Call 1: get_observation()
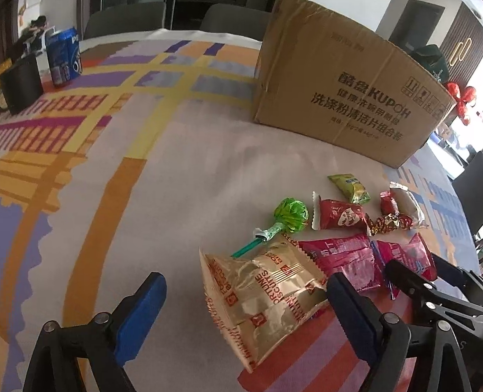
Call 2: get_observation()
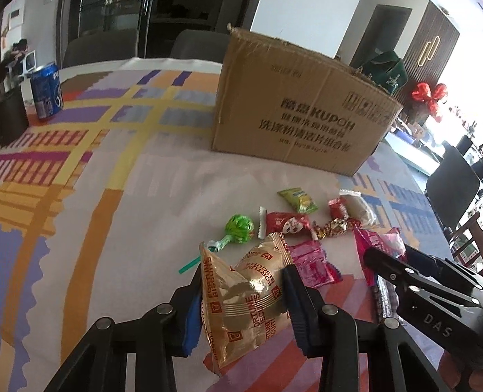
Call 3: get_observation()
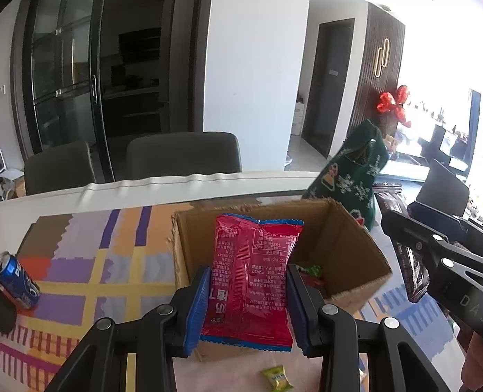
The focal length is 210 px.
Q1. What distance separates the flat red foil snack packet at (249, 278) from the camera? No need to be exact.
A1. 0.11 meters.

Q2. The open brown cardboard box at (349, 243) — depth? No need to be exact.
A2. 0.27 meters.

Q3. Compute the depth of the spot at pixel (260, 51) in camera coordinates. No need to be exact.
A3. 1.08 meters.

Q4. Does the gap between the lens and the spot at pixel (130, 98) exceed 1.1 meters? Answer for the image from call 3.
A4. Yes.

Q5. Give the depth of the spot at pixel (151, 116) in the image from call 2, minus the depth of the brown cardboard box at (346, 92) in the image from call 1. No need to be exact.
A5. 0.13 meters.

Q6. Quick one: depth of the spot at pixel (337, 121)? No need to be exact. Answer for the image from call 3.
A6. 2.47 meters.

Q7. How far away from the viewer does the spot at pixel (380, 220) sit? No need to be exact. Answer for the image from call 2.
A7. 0.27 meters.

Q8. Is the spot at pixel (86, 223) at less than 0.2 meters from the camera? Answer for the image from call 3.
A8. No.

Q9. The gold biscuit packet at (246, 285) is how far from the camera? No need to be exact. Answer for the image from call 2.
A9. 0.10 meters.

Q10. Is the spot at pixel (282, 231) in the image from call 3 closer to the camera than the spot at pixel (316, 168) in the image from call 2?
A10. Yes.

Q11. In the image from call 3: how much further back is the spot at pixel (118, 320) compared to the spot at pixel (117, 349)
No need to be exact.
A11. 0.20 meters.

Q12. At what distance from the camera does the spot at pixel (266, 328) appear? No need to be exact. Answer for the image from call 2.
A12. 0.09 meters.

